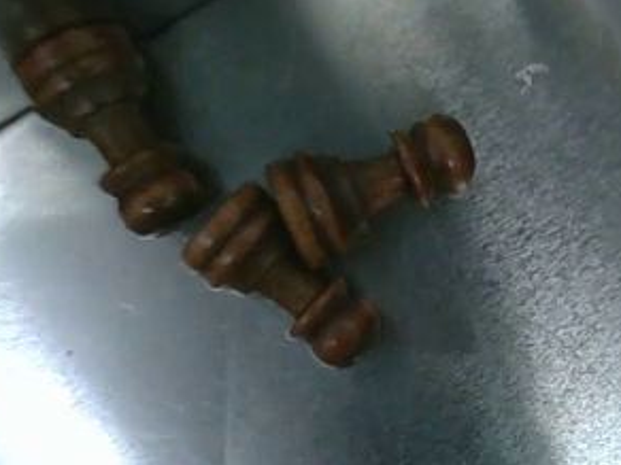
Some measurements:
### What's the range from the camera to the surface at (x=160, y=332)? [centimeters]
13.0 centimeters.

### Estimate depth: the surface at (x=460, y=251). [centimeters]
12.2 centimeters.

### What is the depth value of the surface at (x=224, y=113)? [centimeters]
12.9 centimeters.

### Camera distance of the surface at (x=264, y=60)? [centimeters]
12.9 centimeters.

